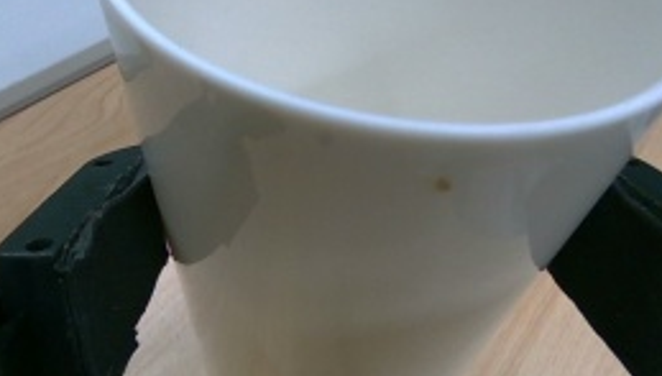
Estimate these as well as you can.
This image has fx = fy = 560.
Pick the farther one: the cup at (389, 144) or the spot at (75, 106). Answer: spot at (75, 106)
